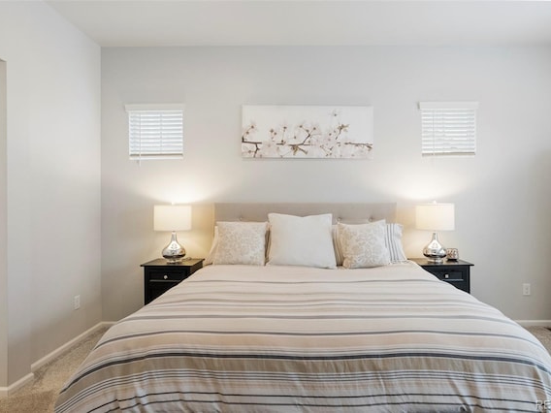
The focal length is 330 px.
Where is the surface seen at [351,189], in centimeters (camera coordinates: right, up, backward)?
(78, 17, -341)

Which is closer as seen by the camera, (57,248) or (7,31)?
(7,31)

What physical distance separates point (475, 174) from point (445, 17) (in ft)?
5.00

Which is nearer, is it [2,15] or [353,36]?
[2,15]

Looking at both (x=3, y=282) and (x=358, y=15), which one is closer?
(x=3, y=282)

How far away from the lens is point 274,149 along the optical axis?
3439 mm

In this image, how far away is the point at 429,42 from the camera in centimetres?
330

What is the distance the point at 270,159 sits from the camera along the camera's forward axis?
346 cm

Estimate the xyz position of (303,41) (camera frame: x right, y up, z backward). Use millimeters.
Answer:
(279, 1649, -3332)

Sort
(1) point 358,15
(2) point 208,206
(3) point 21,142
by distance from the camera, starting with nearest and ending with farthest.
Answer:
(3) point 21,142 < (1) point 358,15 < (2) point 208,206

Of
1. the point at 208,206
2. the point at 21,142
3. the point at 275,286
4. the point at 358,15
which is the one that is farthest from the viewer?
the point at 208,206

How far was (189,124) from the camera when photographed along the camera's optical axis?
3507 mm

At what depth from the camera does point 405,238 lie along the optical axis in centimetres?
340

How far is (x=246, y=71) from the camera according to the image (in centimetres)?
346

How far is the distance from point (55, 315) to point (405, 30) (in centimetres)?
399

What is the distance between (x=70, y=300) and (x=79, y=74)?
2.09 metres

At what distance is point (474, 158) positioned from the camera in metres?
3.37

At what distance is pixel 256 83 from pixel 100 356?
9.27 ft

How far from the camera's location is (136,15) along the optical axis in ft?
9.60

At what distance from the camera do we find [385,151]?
3.40 metres

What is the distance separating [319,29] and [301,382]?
295 cm

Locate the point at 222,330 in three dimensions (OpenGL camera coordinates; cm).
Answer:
(-22, -53, -144)

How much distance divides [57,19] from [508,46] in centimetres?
426
